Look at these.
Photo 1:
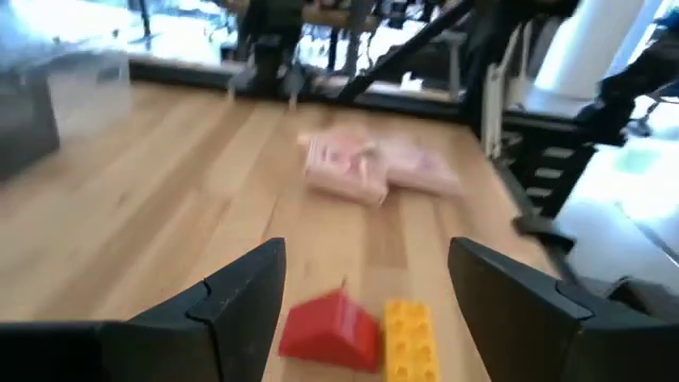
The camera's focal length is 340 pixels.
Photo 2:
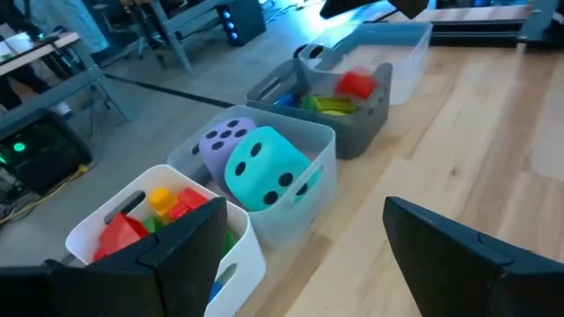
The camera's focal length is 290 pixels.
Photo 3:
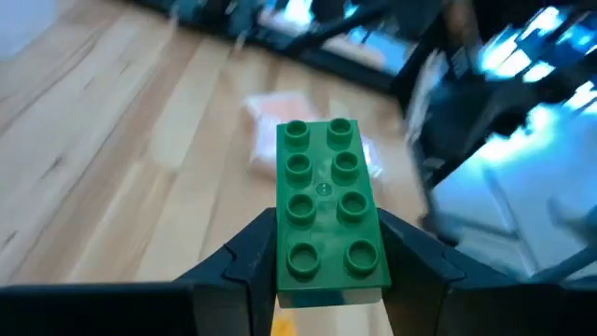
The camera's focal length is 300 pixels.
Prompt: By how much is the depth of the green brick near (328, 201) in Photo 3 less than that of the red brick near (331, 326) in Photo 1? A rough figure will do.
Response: 111 mm.

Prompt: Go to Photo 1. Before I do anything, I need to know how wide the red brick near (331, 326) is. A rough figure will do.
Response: 61 mm.

